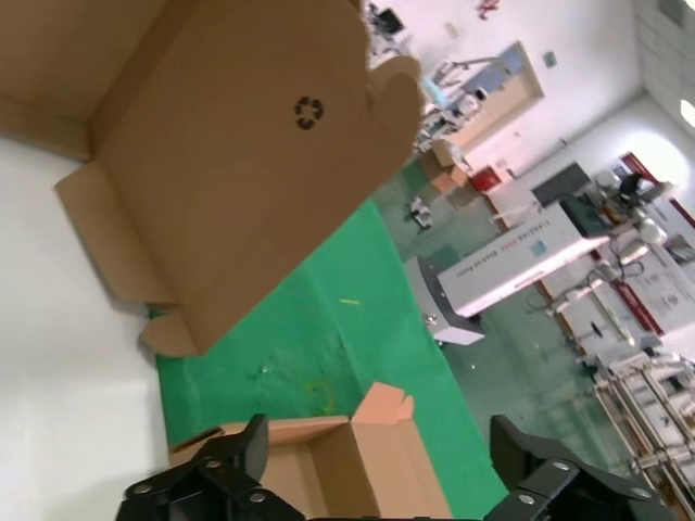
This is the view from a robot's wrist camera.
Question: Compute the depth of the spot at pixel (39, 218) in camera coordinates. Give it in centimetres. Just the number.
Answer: 34.9

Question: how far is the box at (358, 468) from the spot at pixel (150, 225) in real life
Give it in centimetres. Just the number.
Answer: 30.0

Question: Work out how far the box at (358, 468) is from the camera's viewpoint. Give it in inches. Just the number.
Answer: 16.1

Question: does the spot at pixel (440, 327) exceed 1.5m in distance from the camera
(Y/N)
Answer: Y

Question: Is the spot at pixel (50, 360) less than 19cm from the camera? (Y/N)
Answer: N

